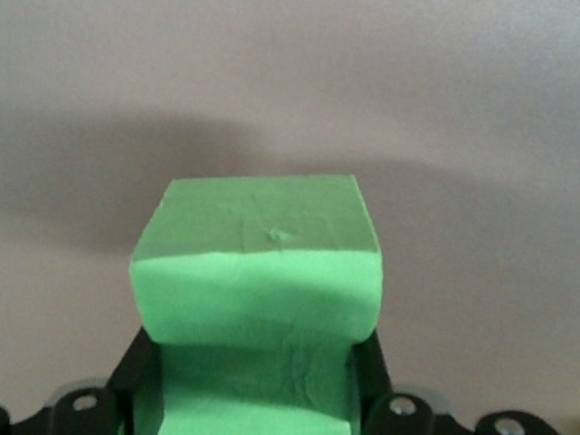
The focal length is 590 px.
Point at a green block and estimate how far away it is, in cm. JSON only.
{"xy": [255, 272], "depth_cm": 13.2}
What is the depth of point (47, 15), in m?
0.23
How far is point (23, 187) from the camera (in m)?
0.26
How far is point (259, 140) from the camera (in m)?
0.26
